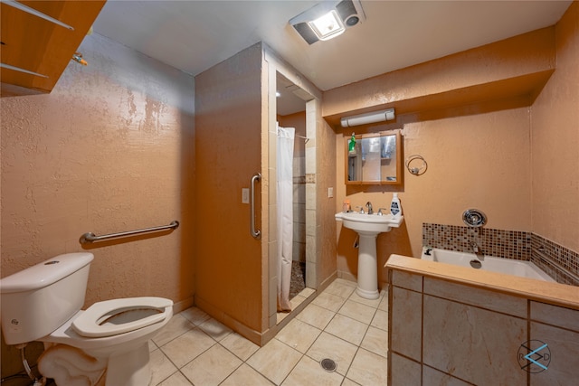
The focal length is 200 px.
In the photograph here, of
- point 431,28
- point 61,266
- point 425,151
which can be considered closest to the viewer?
point 61,266

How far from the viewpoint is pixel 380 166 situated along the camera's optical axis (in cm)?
236

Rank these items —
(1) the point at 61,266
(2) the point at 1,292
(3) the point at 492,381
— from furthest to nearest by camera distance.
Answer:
(1) the point at 61,266
(2) the point at 1,292
(3) the point at 492,381

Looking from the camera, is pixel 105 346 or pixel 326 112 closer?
pixel 105 346

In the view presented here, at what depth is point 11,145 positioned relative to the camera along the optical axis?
48.1 inches

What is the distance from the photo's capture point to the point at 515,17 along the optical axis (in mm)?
1342

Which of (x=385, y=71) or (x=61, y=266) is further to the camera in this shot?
(x=385, y=71)

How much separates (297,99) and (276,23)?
47.4 inches

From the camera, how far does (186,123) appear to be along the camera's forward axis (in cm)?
203

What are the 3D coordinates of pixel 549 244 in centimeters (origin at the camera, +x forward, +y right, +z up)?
(148, 190, -38)

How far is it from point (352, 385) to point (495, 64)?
250 centimetres

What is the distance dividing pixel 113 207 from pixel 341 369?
6.72 feet

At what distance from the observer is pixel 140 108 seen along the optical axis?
1715 millimetres

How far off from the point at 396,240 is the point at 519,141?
1384mm

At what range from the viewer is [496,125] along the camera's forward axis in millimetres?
1861

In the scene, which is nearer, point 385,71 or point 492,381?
point 492,381

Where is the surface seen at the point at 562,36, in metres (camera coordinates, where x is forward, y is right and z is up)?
(1.32, 1.77, 1.02)

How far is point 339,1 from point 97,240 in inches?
90.0

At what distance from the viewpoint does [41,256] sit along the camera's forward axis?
1.31 metres

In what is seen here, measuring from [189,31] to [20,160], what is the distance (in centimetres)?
136

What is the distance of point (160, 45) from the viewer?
163 centimetres

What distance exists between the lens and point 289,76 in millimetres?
1830

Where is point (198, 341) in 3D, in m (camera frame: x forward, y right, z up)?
(1.60, -0.72, -1.17)
